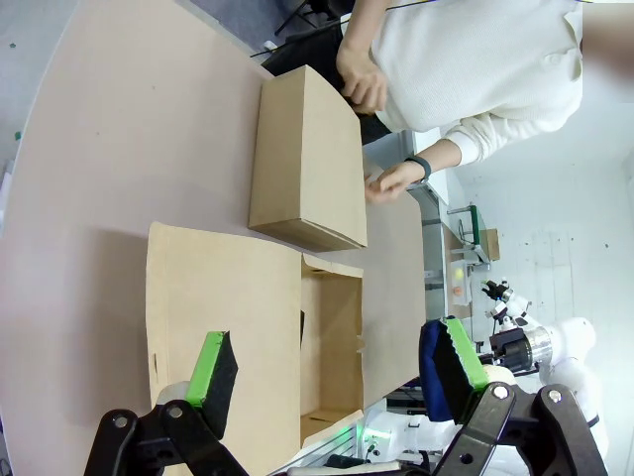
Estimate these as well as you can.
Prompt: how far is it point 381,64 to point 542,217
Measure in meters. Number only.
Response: 3.059

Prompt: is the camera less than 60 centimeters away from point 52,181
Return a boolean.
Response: true

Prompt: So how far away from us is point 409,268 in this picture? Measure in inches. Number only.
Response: 41.8

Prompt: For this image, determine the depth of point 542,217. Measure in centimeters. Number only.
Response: 300.1

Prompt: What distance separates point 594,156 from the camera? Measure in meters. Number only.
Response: 2.611

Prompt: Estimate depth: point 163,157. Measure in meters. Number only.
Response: 0.372

